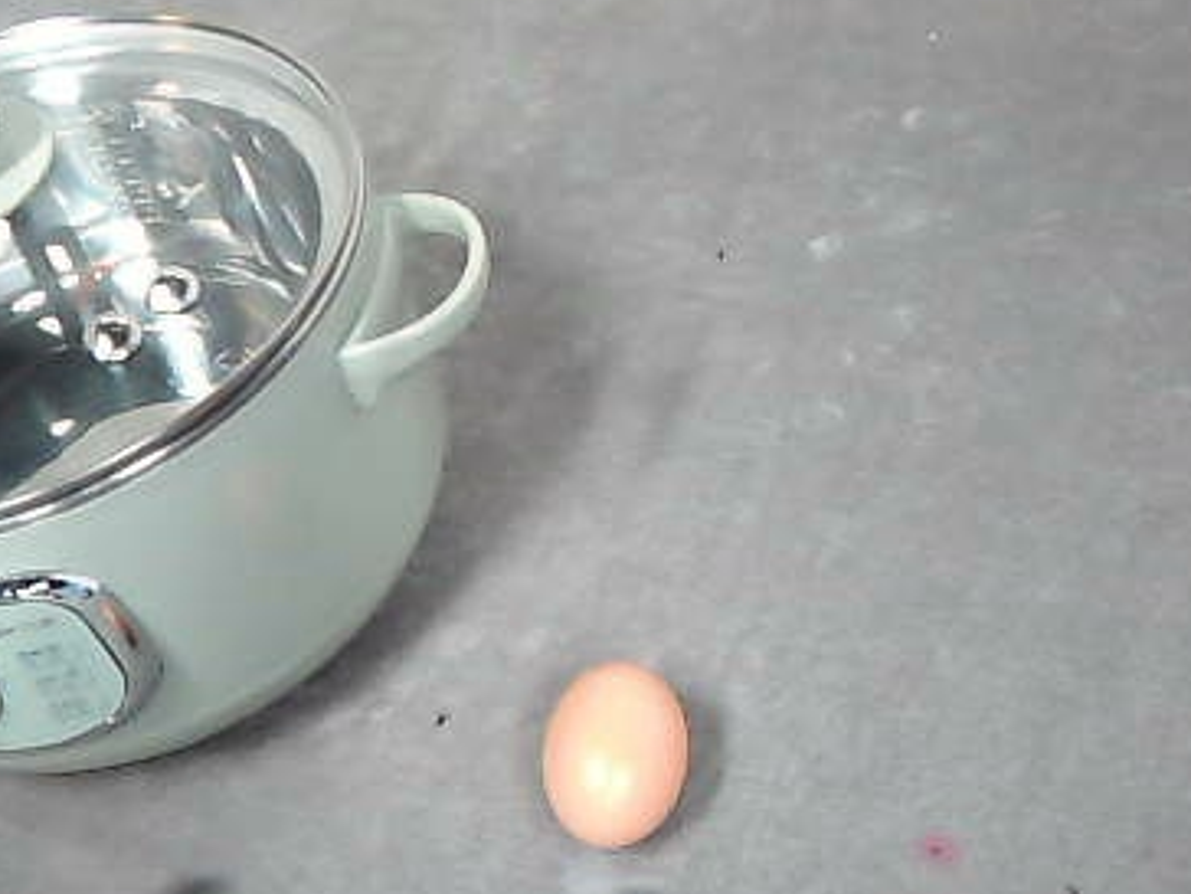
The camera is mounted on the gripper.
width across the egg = 44 mm.
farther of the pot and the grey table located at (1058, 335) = The grey table.
